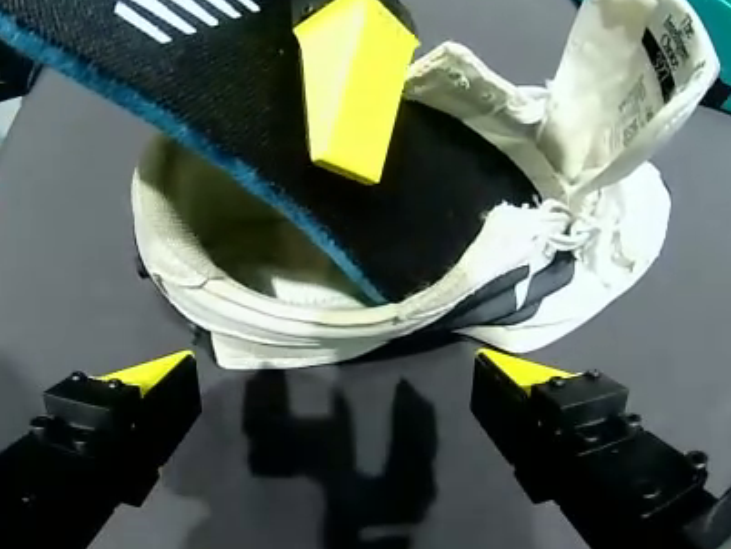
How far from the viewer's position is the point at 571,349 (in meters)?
0.204

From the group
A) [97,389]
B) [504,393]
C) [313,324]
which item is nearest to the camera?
[97,389]

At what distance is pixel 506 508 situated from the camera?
0.173m

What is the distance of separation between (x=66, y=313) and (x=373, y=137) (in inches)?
8.77

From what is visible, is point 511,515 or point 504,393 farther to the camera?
point 511,515

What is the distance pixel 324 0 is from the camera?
0.235 ft

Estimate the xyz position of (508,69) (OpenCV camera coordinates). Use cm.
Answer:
(12.4, -16.7, 27.6)

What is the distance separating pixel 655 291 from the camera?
219mm

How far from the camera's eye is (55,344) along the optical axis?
0.179 m

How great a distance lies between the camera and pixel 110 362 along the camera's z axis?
0.182 meters

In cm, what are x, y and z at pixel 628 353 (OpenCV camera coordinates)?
(17.0, 5.7, 20.4)

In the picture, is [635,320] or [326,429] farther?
[635,320]

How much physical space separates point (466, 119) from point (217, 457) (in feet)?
0.644

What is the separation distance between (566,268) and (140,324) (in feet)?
0.725

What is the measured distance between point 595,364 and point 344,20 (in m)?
0.226

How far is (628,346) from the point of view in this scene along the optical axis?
0.206 metres

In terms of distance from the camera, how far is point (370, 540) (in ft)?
0.541

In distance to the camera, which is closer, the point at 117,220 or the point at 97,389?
the point at 97,389

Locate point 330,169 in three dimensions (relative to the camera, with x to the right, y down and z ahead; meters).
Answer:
(-0.007, -0.021, 0.076)

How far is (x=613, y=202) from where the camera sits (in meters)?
0.162

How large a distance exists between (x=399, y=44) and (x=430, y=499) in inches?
7.77

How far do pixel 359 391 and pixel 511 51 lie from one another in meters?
0.303

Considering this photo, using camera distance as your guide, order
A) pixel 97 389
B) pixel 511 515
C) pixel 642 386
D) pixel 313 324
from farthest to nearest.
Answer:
pixel 642 386, pixel 511 515, pixel 313 324, pixel 97 389
